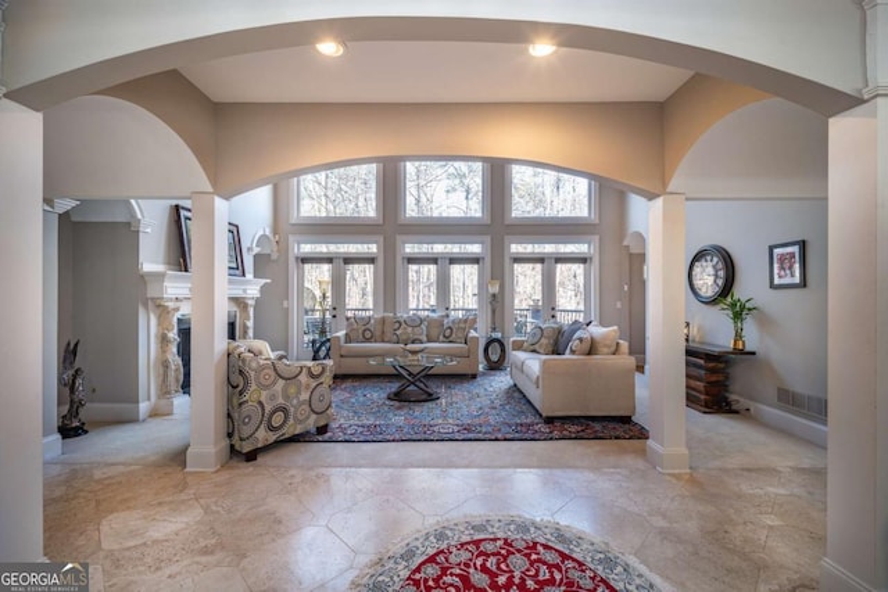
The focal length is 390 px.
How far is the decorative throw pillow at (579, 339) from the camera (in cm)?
396.3
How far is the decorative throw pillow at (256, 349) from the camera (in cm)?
319.9
